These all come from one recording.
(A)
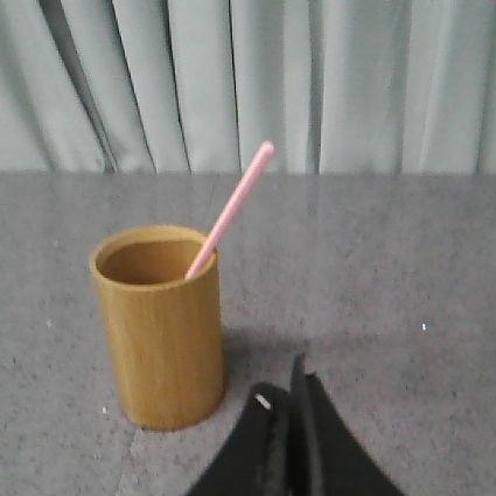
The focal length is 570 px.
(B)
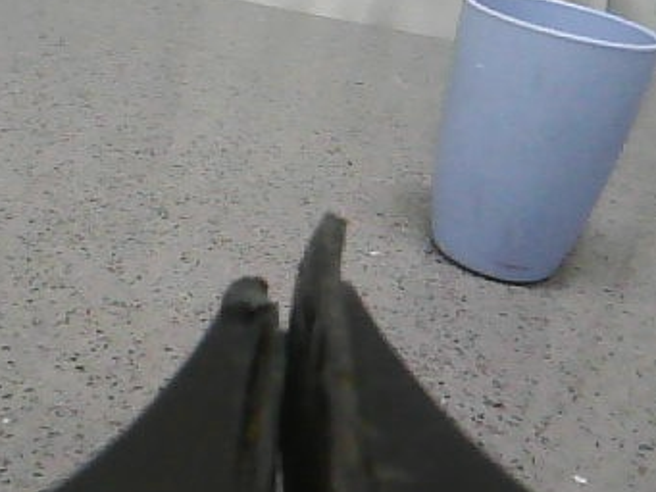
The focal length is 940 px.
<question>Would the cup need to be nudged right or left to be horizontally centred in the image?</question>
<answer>left</answer>
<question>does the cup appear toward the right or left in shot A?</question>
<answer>left</answer>
